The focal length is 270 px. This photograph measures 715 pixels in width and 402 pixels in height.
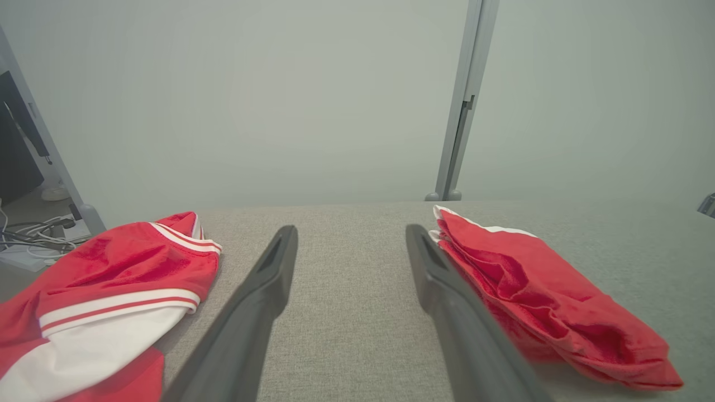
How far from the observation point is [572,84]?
0.674 metres

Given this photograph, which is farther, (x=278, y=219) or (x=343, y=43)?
(x=343, y=43)

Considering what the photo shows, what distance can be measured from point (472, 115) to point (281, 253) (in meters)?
0.741

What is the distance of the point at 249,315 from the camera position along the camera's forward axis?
68mm

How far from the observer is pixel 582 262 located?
332 millimetres

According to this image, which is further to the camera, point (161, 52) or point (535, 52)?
point (535, 52)

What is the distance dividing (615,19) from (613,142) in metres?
0.326

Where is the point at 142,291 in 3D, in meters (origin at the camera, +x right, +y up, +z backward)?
(-0.185, -0.067, -0.227)

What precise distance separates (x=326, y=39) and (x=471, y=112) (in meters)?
0.393

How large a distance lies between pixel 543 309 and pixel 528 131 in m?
0.709

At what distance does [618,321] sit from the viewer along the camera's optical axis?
0.186 m

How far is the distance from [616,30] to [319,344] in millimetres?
928

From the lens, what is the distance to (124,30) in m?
0.527

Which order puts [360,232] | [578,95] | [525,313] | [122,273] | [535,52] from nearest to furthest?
[525,313]
[122,273]
[360,232]
[535,52]
[578,95]

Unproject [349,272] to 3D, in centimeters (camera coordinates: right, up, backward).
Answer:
(-1.1, -6.7, -31.2)

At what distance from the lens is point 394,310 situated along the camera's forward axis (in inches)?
10.55

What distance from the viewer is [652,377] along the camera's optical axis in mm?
186

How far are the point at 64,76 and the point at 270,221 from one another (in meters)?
0.609

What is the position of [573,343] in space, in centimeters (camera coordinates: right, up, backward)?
(14.1, -8.6, -17.5)

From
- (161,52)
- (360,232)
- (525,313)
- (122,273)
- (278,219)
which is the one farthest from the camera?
(161,52)

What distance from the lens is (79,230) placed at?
97.2 cm

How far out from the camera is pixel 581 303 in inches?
7.63

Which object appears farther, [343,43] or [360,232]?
[343,43]
